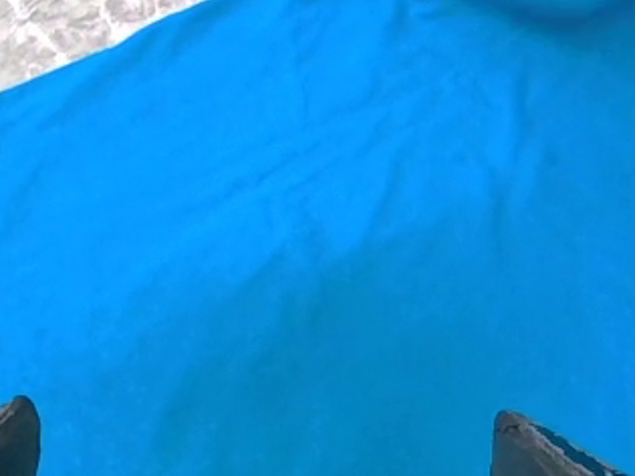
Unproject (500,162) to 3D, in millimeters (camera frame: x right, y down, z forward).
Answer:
(92, -37, 406)

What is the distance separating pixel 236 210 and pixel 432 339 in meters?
0.111

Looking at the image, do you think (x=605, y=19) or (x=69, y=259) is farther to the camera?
(x=605, y=19)

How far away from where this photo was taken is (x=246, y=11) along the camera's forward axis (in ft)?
1.432

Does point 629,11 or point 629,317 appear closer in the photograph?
point 629,317

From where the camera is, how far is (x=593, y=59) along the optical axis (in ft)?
1.445

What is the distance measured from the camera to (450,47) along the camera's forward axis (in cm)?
43.5

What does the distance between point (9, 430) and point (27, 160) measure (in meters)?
0.277

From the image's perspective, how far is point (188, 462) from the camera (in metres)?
0.327

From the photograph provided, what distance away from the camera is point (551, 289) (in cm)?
37.7

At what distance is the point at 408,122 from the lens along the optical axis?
0.413 metres

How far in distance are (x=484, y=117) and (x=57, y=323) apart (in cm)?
23.6

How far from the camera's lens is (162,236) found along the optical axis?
37.2cm

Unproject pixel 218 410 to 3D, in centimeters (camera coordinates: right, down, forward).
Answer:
(-4.3, 7.5, 33.8)

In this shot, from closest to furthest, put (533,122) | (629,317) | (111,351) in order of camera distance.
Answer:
(111,351)
(629,317)
(533,122)

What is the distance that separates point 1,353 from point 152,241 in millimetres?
85

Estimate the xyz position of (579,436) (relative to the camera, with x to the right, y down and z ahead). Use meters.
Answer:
(0.117, 0.088, 0.346)

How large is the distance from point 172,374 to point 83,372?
0.039m

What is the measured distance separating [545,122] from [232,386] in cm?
21.3

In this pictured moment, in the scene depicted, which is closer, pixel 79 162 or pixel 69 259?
pixel 69 259

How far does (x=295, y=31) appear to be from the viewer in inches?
17.02

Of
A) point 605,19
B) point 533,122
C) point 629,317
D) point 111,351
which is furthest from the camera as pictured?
point 605,19

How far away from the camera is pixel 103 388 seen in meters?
0.337
